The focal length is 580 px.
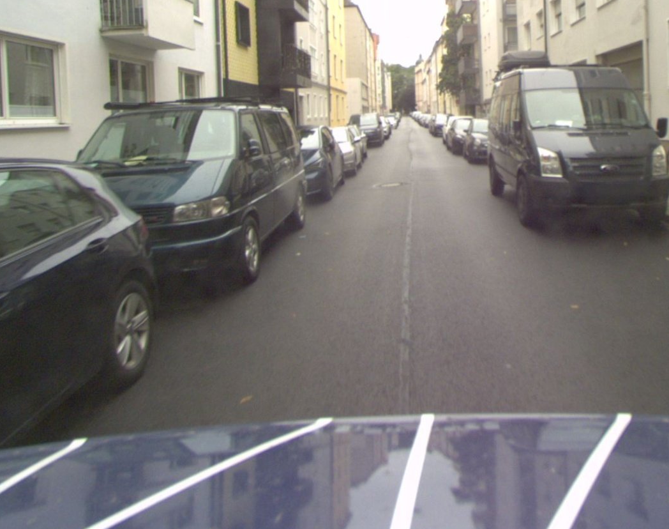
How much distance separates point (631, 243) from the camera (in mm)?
7104

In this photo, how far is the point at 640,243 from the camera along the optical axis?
23.3 feet

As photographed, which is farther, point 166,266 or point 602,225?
point 602,225

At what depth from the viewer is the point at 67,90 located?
10105 millimetres

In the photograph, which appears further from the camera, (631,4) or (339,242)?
(631,4)

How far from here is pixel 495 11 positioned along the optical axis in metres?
37.2

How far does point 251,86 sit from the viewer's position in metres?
20.8

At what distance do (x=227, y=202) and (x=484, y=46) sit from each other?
43.8 metres

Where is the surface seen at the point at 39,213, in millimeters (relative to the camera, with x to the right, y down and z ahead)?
(-1589, -314, 3527)

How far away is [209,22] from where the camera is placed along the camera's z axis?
1634cm

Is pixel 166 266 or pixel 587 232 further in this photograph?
pixel 587 232

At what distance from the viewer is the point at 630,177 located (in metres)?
6.76

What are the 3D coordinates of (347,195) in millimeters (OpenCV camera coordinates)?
(335, -1522, 13121)

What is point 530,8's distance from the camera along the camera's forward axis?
2548 cm

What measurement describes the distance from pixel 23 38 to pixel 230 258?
5.92m

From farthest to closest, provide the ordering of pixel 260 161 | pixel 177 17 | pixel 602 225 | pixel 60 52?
pixel 177 17, pixel 60 52, pixel 602 225, pixel 260 161

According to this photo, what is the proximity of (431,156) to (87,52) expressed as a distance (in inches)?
583

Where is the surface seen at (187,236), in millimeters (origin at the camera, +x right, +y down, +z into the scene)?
(-1233, -271, 5402)

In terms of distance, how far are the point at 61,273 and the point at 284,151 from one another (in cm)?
508

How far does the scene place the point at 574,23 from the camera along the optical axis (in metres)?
18.2

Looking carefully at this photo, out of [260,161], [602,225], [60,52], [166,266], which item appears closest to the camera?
[166,266]

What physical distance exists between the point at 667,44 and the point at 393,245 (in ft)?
27.5

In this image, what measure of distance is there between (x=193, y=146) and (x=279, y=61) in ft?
45.0
